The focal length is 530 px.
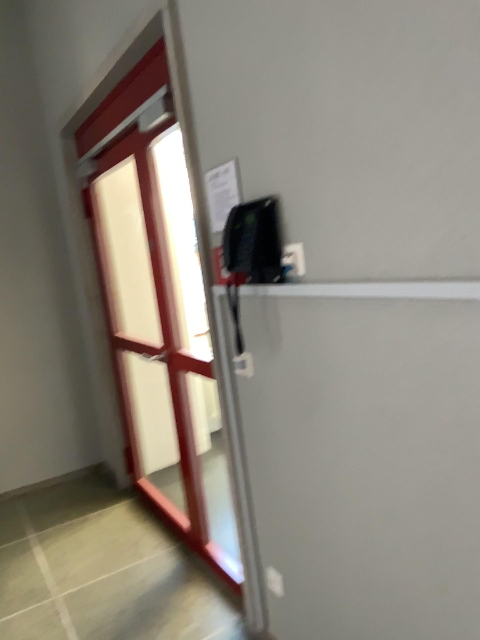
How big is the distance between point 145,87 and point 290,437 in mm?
1579

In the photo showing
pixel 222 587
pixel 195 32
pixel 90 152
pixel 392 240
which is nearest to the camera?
pixel 392 240

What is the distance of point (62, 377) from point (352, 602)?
115 inches

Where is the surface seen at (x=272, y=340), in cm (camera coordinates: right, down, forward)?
(10, 7, 166)

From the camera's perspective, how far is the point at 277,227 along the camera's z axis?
1535mm

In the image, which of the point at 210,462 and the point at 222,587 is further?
the point at 210,462

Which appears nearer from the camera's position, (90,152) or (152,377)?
(90,152)

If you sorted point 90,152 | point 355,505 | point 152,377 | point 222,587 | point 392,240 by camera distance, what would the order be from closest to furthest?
point 392,240 → point 355,505 → point 222,587 → point 90,152 → point 152,377

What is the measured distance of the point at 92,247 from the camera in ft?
10.7

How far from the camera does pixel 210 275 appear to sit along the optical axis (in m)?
1.89

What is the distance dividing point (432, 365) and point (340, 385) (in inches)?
12.9

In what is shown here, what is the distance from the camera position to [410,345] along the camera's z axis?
3.84ft

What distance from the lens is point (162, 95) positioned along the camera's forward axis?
208cm

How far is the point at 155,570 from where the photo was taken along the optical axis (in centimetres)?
266

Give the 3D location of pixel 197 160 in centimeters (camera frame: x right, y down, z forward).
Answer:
(-15, -56, 186)

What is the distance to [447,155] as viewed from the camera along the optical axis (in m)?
1.00

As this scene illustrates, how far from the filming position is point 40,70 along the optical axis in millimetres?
3545

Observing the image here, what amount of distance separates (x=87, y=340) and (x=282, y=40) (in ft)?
9.87

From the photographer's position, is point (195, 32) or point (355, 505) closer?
point (355, 505)

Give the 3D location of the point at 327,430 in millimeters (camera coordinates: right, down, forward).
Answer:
(244, 316, 1493)

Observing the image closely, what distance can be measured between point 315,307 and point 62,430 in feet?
9.94

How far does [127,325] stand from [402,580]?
116 inches

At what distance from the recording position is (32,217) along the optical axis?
372 centimetres
